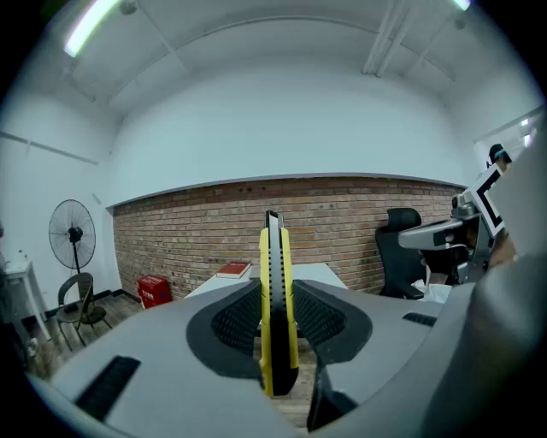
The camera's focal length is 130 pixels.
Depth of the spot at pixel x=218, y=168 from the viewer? 88.3cm
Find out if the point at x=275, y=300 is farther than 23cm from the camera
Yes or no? No
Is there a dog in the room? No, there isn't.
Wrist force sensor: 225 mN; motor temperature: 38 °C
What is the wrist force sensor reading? The wrist force sensor reads 225 mN.
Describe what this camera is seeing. A wide, rounded view shows a room with white upper walls and a brick section below, with a black and yellow gripper in the foreground. A standing fan, a chair and a red box are on the left, and a black office chair is on the right. Part of another machine or robotic device shows at the right edge.
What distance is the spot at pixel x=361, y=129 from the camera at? 79.3cm
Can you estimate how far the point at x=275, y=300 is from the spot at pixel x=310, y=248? 91.3cm
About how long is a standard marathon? About 42.2 kilometres
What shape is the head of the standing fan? The fan's head is round.
